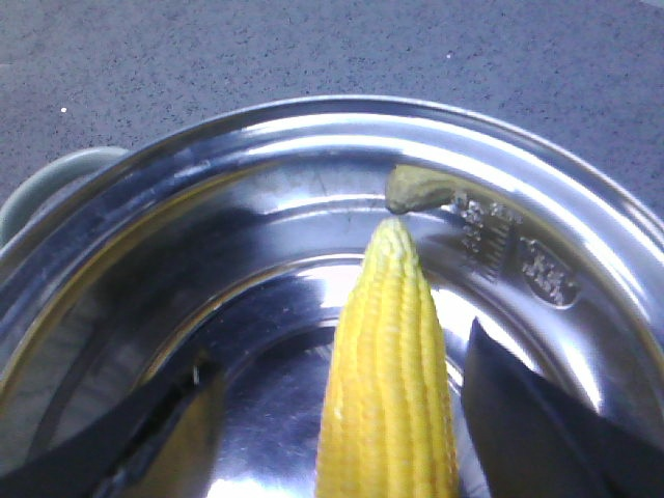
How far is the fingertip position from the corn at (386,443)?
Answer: About 1.7 centimetres from the corn at (386,443).
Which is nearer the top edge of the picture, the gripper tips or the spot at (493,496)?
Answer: The gripper tips are nearer the top of the picture than the spot at (493,496).
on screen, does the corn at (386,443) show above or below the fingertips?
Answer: The corn at (386,443) appears below the fingertips in the shot.
